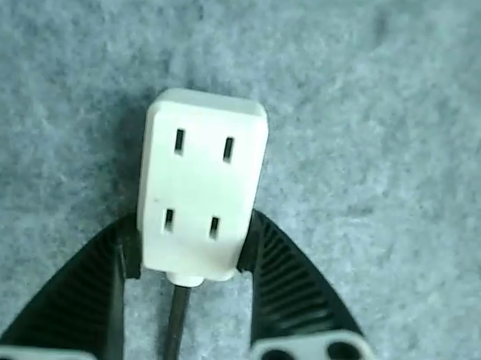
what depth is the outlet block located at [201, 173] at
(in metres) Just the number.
0.099

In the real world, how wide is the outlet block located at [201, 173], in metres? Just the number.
0.029

